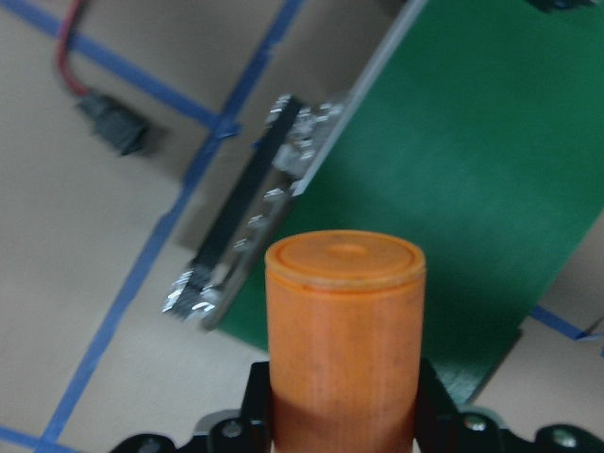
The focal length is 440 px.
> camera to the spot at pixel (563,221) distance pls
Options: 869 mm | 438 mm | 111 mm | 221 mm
221 mm
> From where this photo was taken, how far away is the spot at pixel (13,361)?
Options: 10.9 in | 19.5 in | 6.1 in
10.9 in
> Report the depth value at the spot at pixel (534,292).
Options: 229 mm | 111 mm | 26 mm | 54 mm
229 mm
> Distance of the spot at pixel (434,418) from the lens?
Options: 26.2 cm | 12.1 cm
12.1 cm
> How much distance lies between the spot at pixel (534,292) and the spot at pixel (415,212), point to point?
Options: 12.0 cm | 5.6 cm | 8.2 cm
8.2 cm
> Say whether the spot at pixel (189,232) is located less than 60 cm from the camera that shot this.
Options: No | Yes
Yes
